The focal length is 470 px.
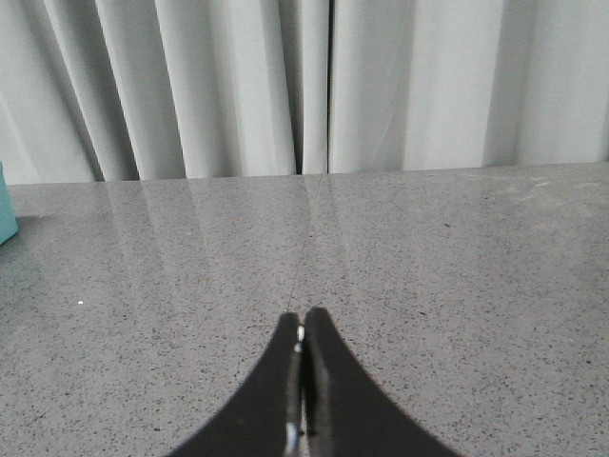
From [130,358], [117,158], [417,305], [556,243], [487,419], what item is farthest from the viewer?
[117,158]

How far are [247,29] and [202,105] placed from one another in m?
0.146

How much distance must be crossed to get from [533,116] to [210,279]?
1.744 feet

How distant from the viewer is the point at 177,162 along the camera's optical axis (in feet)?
2.762

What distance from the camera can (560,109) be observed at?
26.99 inches

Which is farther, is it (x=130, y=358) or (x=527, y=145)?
(x=527, y=145)

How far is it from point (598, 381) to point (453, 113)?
17.93 inches

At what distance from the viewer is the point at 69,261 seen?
22.39 inches

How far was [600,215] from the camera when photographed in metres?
0.549

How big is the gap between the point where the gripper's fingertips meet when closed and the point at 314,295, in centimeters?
34.5

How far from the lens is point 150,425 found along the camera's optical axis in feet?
1.099

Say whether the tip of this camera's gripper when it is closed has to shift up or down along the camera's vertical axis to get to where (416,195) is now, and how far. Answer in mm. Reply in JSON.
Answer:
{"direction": "up", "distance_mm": 62}

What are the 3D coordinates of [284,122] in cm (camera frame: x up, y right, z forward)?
(14.9, -2.6, 73.4)

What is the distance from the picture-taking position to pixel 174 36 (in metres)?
0.701

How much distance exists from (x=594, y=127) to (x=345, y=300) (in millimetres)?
493

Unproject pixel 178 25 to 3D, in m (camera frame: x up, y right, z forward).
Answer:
(0.284, -0.182, 0.697)

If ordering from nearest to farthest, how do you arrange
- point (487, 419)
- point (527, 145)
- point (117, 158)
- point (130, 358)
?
point (487, 419), point (130, 358), point (527, 145), point (117, 158)

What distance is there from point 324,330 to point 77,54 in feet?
2.543

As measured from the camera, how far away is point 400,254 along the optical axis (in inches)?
20.14

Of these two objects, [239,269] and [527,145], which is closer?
[239,269]

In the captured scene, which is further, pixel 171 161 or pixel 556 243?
pixel 171 161

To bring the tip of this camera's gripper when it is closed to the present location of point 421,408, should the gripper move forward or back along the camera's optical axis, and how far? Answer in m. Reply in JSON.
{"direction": "forward", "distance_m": 0.210}

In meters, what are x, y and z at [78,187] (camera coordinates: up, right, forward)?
(0.052, -0.379, 0.802)

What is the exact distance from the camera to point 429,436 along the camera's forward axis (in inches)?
2.57

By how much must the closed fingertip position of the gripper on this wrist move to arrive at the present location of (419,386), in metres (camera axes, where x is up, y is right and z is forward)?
(-0.091, 0.083, 0.228)

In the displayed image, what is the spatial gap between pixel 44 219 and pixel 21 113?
21.4 centimetres

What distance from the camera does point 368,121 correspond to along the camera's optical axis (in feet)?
2.368
